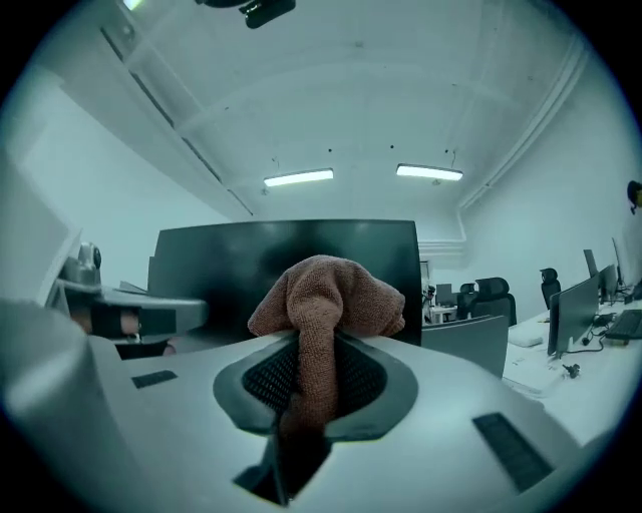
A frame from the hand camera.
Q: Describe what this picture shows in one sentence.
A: A gripper holds a reddish-brown cloth in front of a large dark screen in a white-walled office with desks, monitors and chairs.
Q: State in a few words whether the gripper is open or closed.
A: Closed on a cloth.
Q: How much distance separates the camera from the cloth seen at [326, 296]? I need it in metres. Round it. Return JSON.
A: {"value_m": 0.1}
Q: The cloth seen at [326, 296] to pixel [323, 147], how far? I need it in metres. Round it. Return JSON.
A: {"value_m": 2.9}
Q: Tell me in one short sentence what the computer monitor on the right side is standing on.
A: The monitor is on a white desk.
